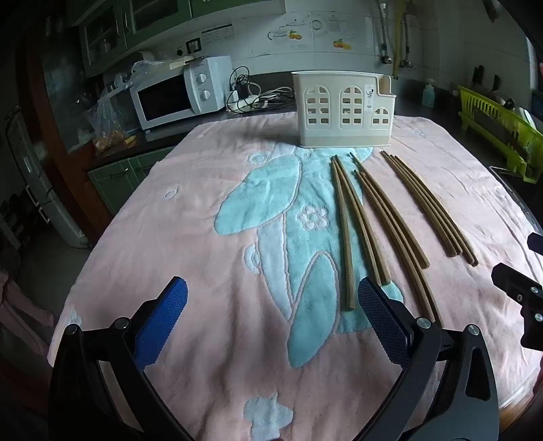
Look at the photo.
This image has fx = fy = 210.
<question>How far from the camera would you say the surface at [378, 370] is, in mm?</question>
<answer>Approximately 113 mm.</answer>
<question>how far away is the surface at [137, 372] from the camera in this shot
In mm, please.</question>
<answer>Approximately 40 mm.</answer>
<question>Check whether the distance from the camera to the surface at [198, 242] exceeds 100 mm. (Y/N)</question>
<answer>Y</answer>
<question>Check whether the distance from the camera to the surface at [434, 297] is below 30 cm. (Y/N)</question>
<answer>Y</answer>
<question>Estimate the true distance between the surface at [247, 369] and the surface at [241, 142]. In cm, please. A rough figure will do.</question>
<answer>roughly 41 cm</answer>
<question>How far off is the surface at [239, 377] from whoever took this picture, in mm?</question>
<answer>That's 125 mm.</answer>
